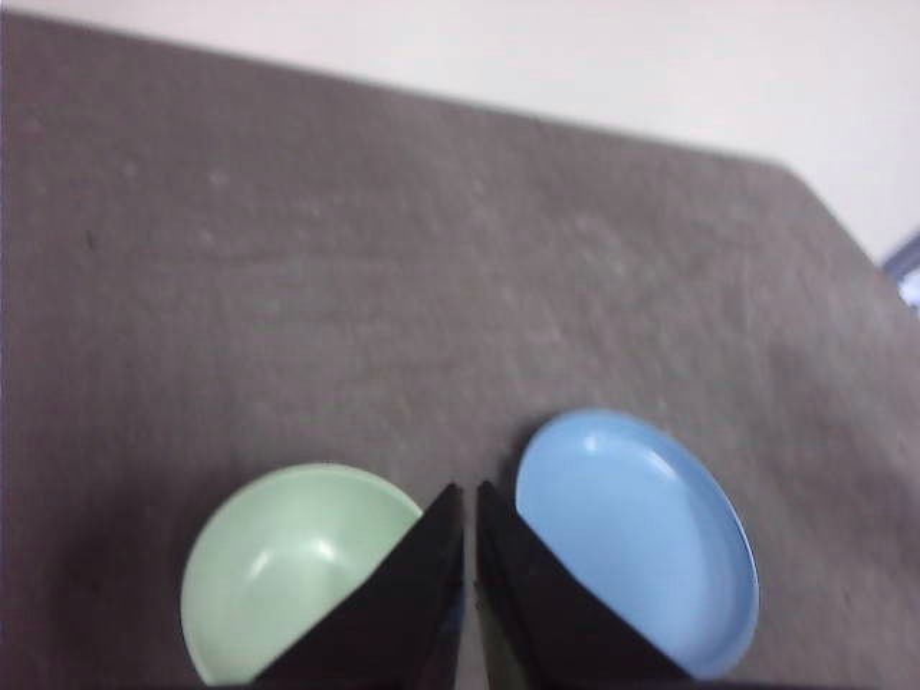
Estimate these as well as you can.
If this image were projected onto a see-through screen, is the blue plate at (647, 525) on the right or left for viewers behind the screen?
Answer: left
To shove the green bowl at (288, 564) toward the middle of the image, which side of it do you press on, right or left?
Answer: left
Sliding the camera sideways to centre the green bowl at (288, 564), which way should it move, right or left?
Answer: left
